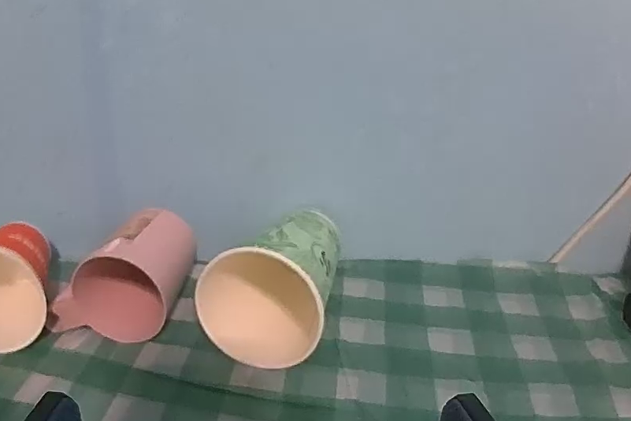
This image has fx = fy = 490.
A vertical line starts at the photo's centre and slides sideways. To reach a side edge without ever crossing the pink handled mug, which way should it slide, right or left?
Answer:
Right
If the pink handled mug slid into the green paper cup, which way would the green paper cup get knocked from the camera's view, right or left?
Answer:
Right
